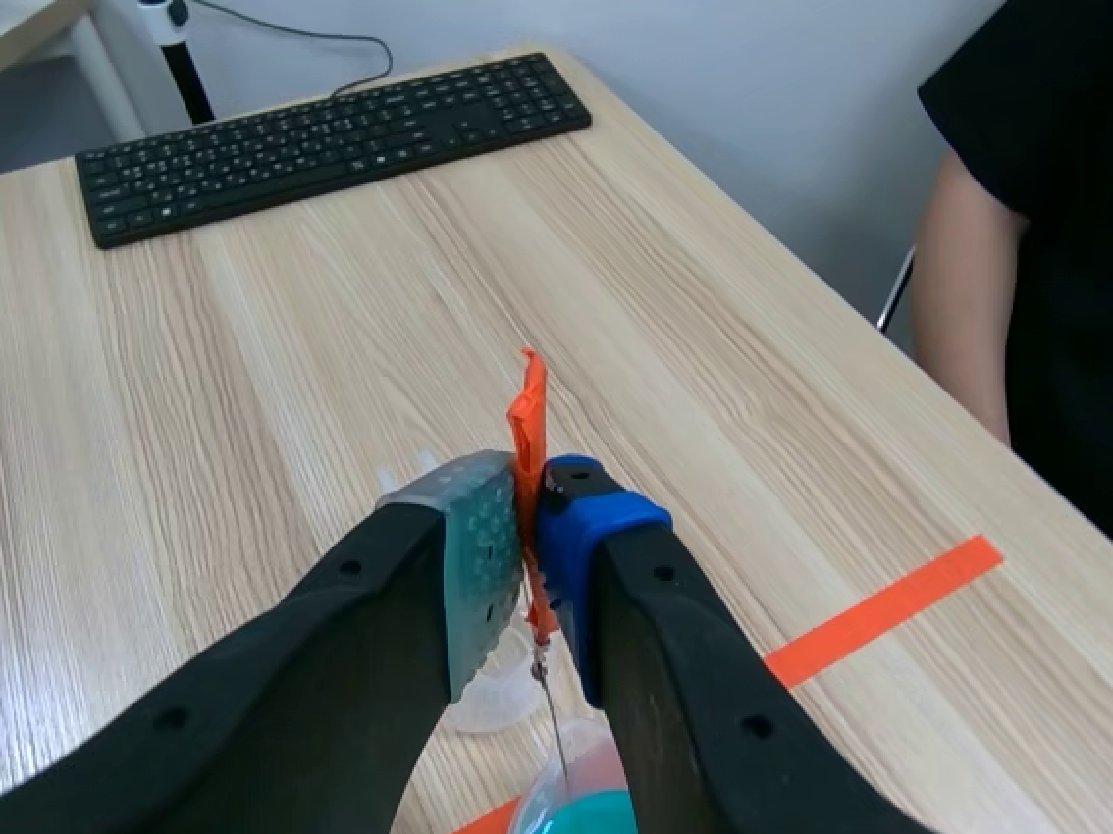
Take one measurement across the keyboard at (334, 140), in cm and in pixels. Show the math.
Real span ~ 42.5 cm
Edge pixels: (84, 203), (566, 83)
Apparent span = sqrt((566 - 84)**2 + (203 - 83)**2) = 497 px
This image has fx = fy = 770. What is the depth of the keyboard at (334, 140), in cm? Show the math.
Depth = focal length * real span / apparent span = 770 * 42.5 / 497 = 65.8 cm
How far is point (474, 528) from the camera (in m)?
0.112
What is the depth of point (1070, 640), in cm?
41.0
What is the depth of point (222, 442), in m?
0.482
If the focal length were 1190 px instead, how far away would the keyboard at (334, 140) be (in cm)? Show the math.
Depth = focal length * real span / apparent span = 1190 * 42.5 / 497 = 101.8 cm
